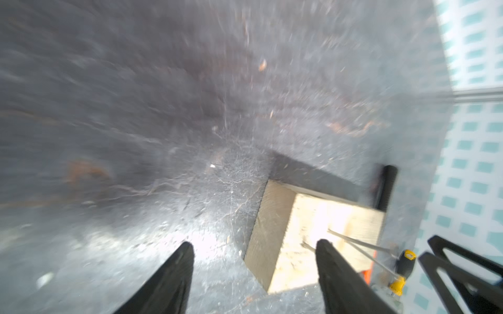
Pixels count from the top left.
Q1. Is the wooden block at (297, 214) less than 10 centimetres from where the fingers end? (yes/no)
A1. Yes

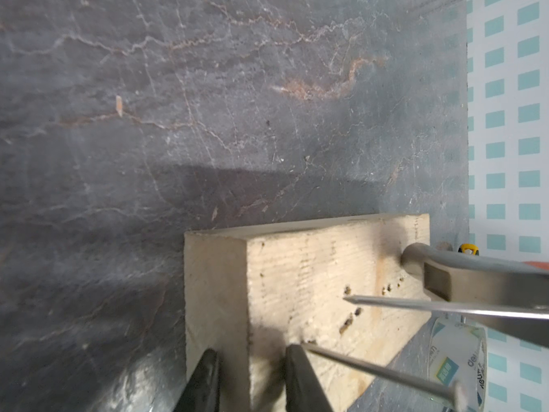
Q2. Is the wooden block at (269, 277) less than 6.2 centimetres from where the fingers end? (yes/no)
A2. Yes

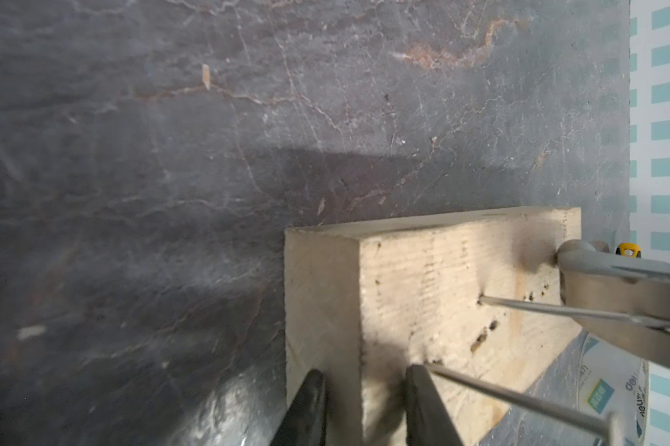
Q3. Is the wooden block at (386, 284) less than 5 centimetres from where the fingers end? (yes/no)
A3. Yes

